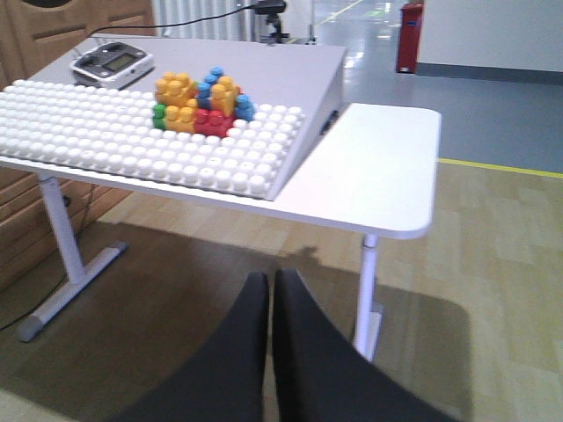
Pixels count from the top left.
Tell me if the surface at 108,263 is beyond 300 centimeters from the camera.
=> nope
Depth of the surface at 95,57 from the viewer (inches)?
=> approximately 41.6 inches
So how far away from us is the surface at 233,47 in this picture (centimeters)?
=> approximately 112.1 centimeters
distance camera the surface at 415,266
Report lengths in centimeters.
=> approximately 158.6 centimeters
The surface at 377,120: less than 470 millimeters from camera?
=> nope
